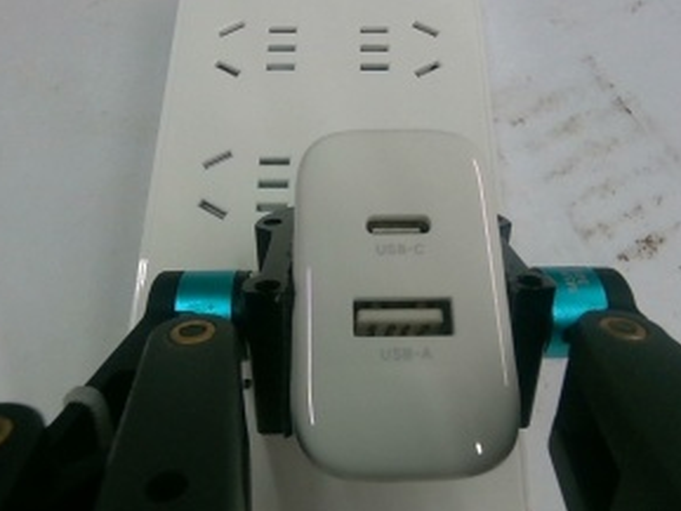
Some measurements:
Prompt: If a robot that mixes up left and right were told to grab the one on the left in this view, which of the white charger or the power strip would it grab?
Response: the white charger

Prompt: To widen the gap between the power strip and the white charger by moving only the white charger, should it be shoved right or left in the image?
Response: right

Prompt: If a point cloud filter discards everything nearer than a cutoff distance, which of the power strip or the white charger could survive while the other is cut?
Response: the power strip

